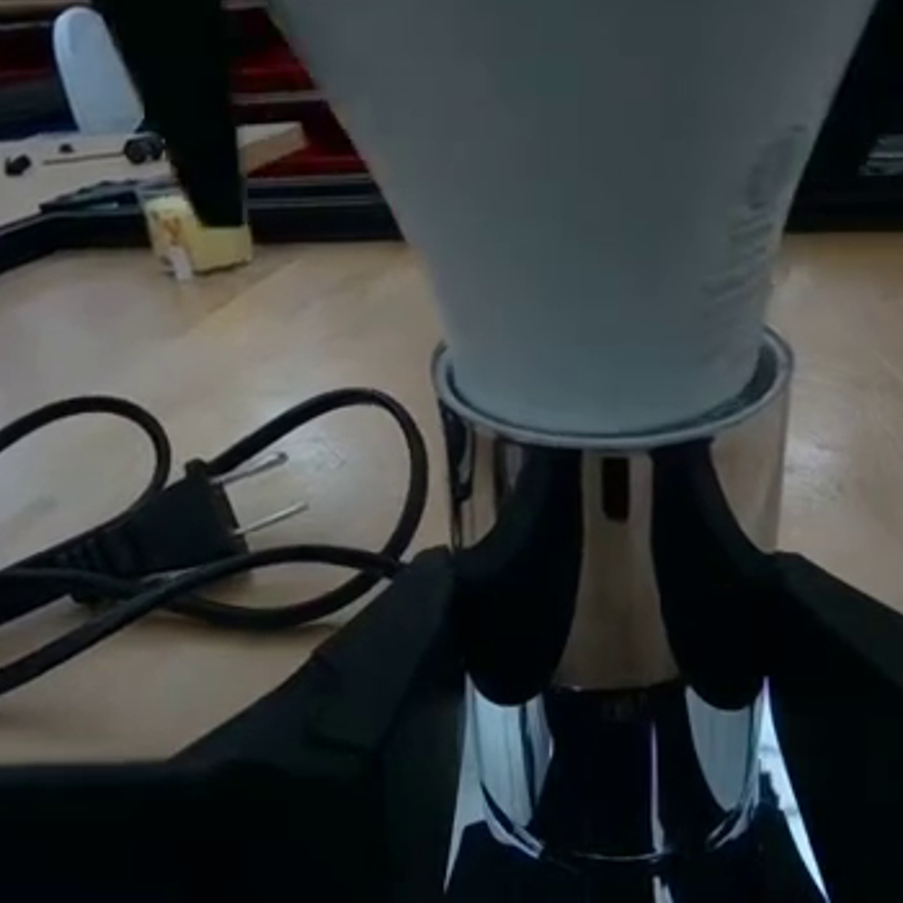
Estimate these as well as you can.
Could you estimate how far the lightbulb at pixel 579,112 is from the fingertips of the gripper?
~6.6 centimeters
